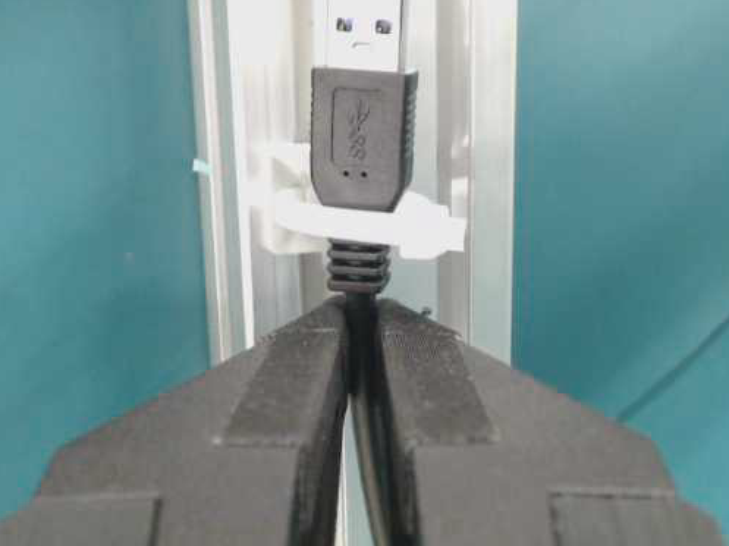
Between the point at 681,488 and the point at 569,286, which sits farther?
the point at 681,488

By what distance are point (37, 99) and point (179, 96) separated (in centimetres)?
2.7

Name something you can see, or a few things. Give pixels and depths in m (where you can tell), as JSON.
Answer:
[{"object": "white ring", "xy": [367, 226]}, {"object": "silver rail", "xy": [487, 102], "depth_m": 0.191}, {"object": "black plug", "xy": [361, 131], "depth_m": 0.150}]

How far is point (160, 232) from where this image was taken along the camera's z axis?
7.73 inches

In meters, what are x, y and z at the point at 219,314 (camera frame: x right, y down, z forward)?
(-0.030, 0.009, 0.196)

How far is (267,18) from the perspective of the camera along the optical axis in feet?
0.552

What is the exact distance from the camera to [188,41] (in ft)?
0.624

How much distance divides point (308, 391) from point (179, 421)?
0.018 metres

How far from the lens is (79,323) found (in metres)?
0.193

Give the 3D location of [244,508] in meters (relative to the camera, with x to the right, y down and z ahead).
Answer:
(-0.010, 0.019, 0.075)

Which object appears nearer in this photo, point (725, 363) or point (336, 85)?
point (336, 85)

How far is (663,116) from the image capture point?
24.4 centimetres

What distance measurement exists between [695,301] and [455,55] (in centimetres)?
11.6

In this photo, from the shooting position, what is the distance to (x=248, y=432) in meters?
0.090

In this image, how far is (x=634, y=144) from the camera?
24.2cm

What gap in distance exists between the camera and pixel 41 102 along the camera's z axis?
181 millimetres

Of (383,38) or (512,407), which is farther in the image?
(383,38)
